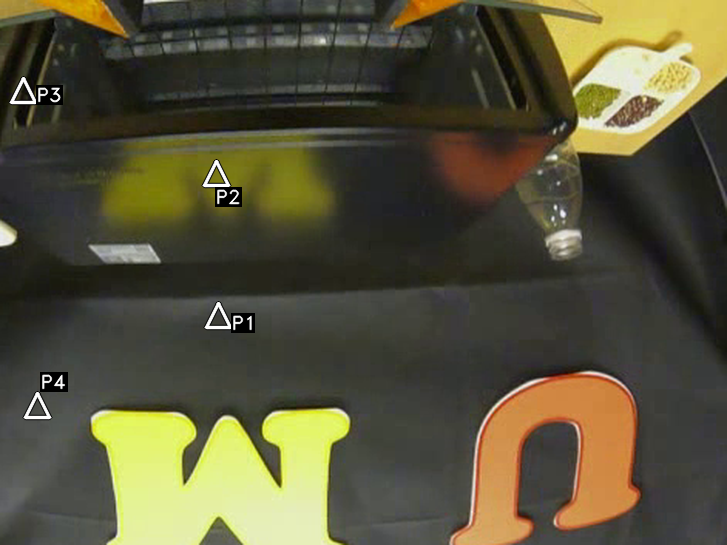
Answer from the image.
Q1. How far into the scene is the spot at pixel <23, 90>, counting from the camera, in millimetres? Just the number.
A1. 165

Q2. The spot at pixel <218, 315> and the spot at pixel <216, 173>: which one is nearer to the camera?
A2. spot at pixel <216, 173>

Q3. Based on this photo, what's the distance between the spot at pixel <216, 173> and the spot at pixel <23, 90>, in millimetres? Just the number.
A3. 101

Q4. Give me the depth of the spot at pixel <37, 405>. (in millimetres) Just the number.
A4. 501

